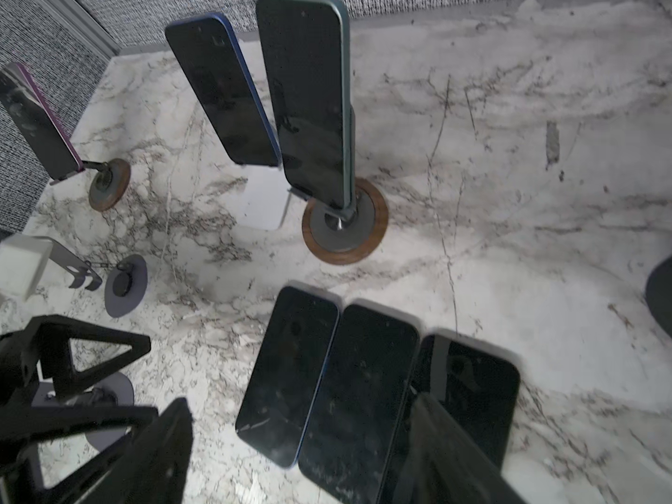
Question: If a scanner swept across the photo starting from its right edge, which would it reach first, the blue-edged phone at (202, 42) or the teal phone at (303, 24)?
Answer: the teal phone

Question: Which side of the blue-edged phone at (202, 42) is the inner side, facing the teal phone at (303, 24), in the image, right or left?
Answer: right

